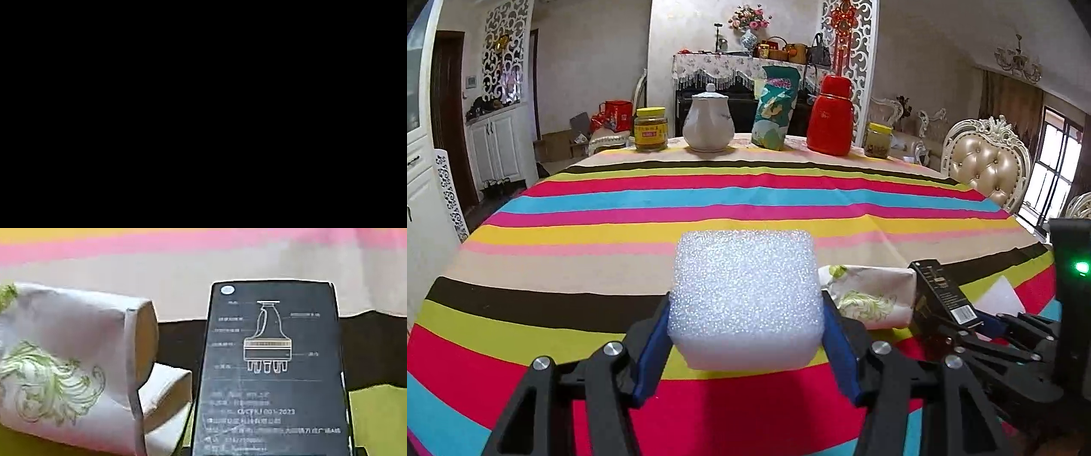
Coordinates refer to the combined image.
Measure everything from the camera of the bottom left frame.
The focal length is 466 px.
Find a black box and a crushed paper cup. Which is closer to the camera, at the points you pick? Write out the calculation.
Black box: at (271, 408), depth ~ 11.3 cm
Crushed paper cup: at (63, 370), depth ~ 13.7 cm
Comparison: 11.3 < 13.7
Closer: black box
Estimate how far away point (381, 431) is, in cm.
17.1
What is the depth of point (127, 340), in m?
0.125
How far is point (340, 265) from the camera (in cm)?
24.4
